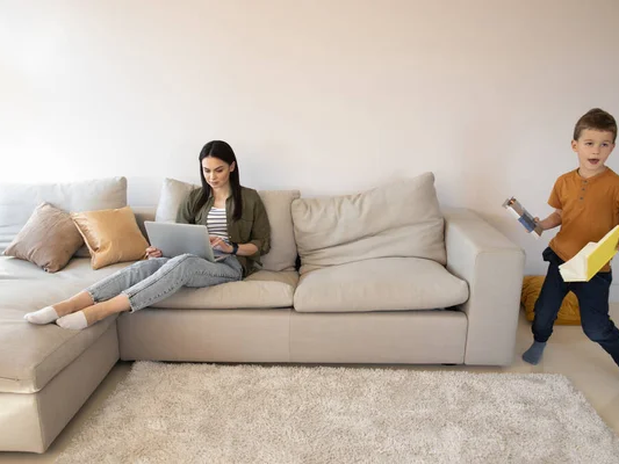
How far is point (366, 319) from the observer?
2.64 meters

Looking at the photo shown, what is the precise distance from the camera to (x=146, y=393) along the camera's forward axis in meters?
2.45

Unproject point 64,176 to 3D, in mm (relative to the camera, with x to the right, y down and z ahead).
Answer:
(-1584, -357, 3509)

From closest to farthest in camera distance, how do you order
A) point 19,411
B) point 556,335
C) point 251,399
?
1. point 19,411
2. point 251,399
3. point 556,335

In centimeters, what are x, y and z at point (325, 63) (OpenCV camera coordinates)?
(10, -102, 329)

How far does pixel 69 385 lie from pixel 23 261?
105 cm

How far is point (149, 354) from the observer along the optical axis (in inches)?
107

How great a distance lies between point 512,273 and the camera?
2.56 meters

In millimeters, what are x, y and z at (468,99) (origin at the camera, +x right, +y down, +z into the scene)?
(973, -813, 3333)

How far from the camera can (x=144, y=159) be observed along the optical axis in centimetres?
347

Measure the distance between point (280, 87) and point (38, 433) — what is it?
226 centimetres

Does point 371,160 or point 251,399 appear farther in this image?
point 371,160

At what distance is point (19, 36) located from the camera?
332 centimetres

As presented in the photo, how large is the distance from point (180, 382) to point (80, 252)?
107 cm

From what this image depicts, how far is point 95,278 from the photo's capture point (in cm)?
277

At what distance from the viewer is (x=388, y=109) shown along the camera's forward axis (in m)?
3.36

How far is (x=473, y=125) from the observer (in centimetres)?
337

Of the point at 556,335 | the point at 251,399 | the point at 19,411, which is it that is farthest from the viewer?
the point at 556,335

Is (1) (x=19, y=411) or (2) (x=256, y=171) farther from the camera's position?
(2) (x=256, y=171)

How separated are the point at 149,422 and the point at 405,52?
247 centimetres

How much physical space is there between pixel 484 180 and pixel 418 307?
4.01ft

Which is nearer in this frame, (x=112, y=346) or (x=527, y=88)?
(x=112, y=346)

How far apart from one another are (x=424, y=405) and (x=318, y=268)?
1.01 m
